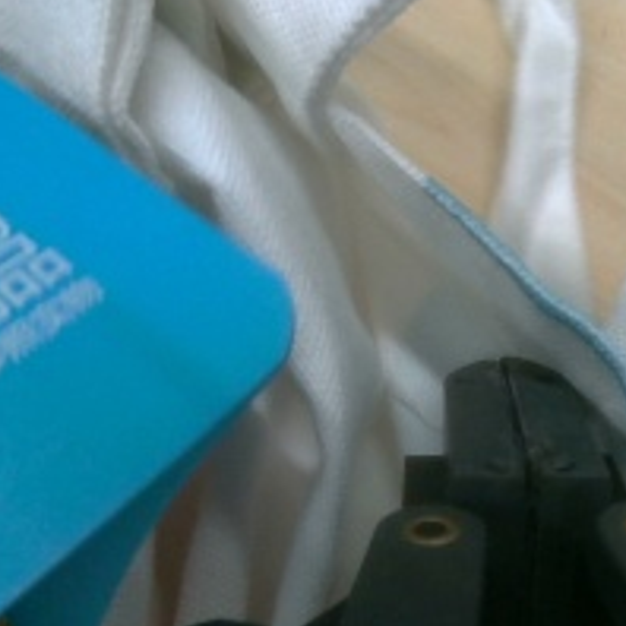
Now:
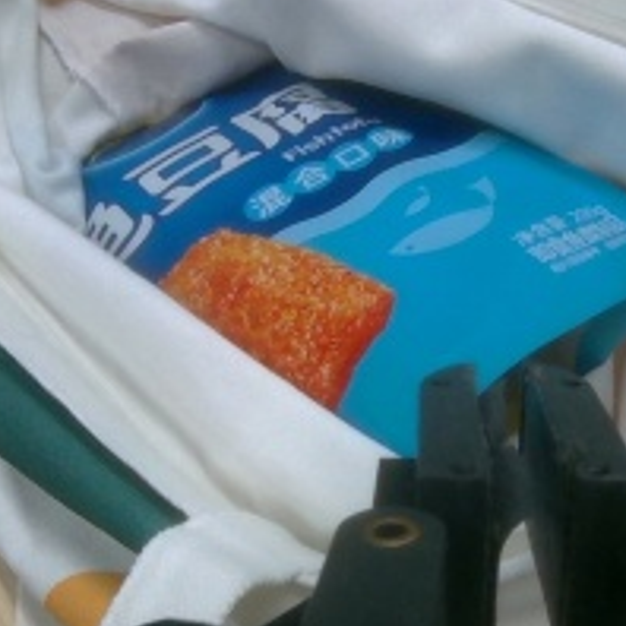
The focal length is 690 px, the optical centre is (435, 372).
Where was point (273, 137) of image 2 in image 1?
out of view
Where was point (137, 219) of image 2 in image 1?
out of view
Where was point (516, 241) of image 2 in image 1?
out of view
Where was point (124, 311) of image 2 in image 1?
out of view
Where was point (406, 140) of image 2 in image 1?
out of view
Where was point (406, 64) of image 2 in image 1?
out of view
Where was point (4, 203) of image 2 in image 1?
out of view
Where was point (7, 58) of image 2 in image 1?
out of view
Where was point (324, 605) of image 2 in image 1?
on the gripper
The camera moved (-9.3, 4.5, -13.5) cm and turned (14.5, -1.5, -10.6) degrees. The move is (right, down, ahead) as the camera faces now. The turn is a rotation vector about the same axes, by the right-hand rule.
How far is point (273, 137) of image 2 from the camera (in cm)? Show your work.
Same point in image 1: out of view, so can't triangulate
Depth by eye ≈ 22.9 cm
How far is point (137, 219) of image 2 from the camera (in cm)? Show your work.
Same point in image 1: out of view, so can't triangulate
Depth by eye ≈ 21.8 cm
